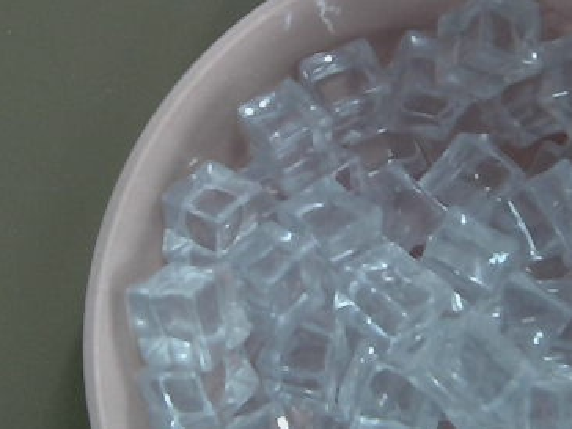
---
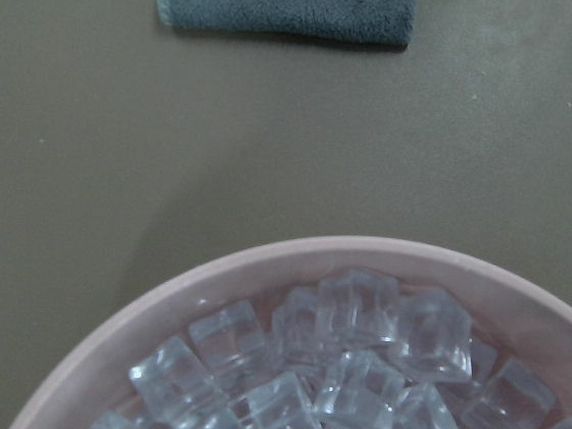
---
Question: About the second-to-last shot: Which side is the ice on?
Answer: left

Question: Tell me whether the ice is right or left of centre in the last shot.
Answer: right

